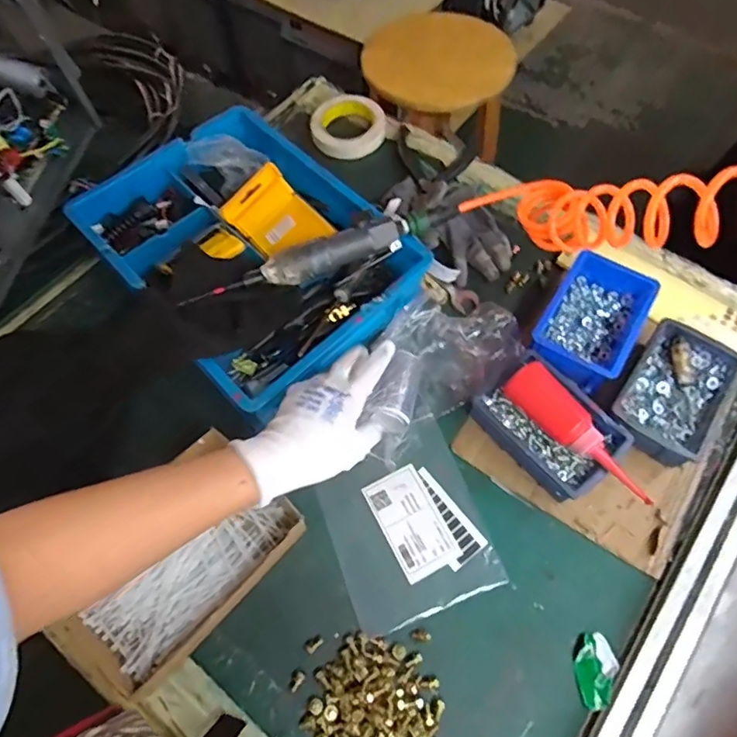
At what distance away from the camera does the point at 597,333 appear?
62.3 centimetres

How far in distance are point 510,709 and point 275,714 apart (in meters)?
0.211

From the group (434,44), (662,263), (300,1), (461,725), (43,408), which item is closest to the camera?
(461,725)

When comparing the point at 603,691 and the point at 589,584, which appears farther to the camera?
the point at 589,584

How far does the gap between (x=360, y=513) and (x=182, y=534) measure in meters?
0.213

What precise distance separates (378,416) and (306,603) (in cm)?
19.8

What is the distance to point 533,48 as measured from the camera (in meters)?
2.144

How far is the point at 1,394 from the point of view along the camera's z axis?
1.994 feet

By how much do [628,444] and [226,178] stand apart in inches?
23.41

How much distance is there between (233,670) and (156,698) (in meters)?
0.071

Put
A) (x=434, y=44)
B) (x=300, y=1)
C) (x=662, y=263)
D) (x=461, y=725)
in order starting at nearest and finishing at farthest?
(x=461, y=725) < (x=662, y=263) < (x=434, y=44) < (x=300, y=1)

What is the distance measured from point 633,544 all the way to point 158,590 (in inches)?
18.44

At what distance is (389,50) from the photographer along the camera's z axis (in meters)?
1.031

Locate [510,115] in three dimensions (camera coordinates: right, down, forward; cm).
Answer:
(53.5, -95.4, 197.6)

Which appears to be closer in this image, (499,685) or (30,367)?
(499,685)

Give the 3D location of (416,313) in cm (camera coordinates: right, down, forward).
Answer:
(5.9, -6.7, 63.7)

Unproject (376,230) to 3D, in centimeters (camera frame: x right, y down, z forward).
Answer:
(0.9, -15.4, 58.3)

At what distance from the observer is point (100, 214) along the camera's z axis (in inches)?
25.95

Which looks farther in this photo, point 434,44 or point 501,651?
point 434,44

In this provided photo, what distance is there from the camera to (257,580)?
0.494m

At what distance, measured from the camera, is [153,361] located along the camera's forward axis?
0.552 metres

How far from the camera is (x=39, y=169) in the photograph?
28.82 inches

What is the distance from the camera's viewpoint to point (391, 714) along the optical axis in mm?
454
